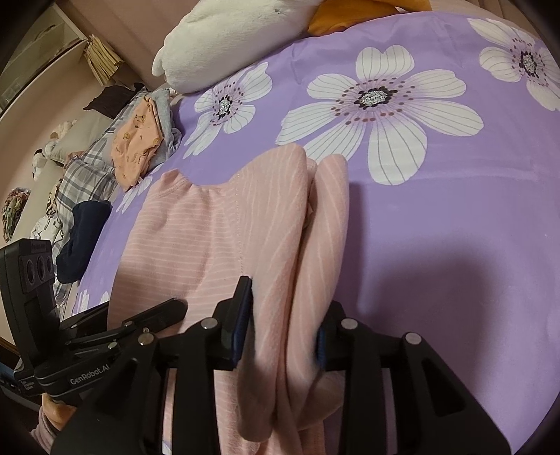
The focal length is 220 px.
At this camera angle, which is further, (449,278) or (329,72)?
(329,72)

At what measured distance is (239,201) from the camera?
15.6cm

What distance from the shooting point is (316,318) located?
80mm

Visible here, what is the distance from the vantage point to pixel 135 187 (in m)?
0.499

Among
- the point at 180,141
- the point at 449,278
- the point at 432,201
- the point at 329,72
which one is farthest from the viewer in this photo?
the point at 180,141

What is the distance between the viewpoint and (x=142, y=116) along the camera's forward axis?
1.404 feet

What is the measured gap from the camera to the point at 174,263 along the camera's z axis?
0.159 metres

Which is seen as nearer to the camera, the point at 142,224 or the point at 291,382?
the point at 291,382

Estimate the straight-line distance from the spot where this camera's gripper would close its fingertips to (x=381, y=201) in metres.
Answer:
0.087

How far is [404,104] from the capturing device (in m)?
0.166

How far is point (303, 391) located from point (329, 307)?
0.041m

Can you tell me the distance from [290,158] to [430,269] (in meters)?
0.104

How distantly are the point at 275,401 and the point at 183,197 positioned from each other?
0.606ft

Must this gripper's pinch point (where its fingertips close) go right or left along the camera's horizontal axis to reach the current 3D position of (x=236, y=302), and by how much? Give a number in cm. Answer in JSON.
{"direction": "left", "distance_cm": 2.1}

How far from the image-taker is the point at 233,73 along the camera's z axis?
0.366 metres

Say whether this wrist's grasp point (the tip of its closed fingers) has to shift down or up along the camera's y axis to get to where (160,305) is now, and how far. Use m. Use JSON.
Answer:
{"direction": "down", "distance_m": 0.021}

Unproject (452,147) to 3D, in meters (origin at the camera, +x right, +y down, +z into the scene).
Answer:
(0.136, -0.064, 0.120)

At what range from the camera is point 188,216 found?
179 millimetres

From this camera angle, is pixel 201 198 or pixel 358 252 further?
pixel 201 198

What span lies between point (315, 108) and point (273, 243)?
209 millimetres

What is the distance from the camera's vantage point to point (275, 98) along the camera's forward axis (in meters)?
0.303

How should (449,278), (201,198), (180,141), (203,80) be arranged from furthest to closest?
1. (180,141)
2. (203,80)
3. (201,198)
4. (449,278)

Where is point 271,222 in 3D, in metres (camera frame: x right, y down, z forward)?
(-0.005, -0.003, 0.113)

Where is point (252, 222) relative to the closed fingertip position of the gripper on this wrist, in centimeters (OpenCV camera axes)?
(-1.8, -4.0, 0.1)

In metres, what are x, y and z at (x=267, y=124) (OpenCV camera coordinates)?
(-0.018, -0.142, 0.268)

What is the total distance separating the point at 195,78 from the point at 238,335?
1.665 ft

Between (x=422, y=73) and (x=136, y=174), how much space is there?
25.81 inches
